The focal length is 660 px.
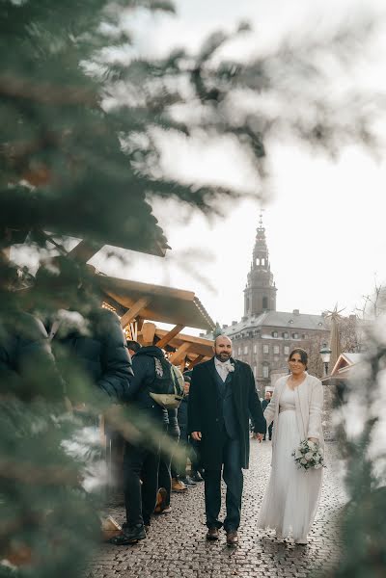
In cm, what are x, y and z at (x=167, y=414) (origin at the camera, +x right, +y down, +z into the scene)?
(-25, 123, 651)

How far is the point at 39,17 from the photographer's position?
1179 mm

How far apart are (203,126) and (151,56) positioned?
179 mm

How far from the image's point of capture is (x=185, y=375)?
39.8 feet

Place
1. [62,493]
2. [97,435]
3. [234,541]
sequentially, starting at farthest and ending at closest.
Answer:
[234,541]
[97,435]
[62,493]

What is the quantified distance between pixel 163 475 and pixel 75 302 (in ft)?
19.8

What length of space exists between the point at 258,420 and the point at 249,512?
1.76 m

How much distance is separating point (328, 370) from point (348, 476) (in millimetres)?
25220

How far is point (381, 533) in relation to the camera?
1.06m

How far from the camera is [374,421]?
118cm

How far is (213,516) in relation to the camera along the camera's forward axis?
569 cm

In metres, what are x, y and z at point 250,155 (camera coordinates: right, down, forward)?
(0.12, -0.28, 1.39)

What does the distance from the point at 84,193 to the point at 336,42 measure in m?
0.54

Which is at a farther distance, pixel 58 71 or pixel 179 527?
pixel 179 527

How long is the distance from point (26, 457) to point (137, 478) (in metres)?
4.41

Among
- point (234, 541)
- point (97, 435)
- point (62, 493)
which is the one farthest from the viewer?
point (234, 541)

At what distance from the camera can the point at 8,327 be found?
1.25 metres

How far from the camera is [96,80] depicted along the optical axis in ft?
4.24

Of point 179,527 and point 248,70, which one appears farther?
point 179,527

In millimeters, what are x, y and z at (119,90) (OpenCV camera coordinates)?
(-149, -403, 1345)

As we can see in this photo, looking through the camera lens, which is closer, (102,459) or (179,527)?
(102,459)

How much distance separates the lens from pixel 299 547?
18.2 feet

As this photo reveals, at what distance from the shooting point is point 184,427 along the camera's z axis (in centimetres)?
1035
